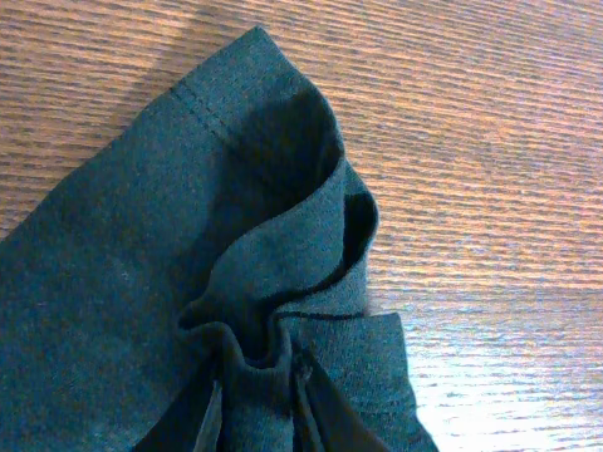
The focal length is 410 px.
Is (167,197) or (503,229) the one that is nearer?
(167,197)

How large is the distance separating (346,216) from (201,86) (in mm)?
49

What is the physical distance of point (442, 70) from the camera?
0.123 m

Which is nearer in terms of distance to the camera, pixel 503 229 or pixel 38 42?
pixel 38 42

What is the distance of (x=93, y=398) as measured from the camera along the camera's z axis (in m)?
0.088

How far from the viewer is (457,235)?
0.412 ft

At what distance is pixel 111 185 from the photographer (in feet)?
0.299

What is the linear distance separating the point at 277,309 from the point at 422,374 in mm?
53

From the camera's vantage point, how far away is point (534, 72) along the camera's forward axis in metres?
0.133

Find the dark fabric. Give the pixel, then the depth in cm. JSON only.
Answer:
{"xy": [175, 251], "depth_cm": 9.6}

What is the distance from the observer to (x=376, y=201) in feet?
0.385

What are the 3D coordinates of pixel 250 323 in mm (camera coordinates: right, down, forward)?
(-12, 24, 98)

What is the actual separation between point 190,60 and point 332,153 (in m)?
0.043

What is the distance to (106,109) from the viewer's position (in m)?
0.096

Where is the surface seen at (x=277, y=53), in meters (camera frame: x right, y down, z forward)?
(-0.006, -0.043, 0.100)

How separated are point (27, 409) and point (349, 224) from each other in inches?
3.46

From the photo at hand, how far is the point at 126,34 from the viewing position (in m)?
0.097
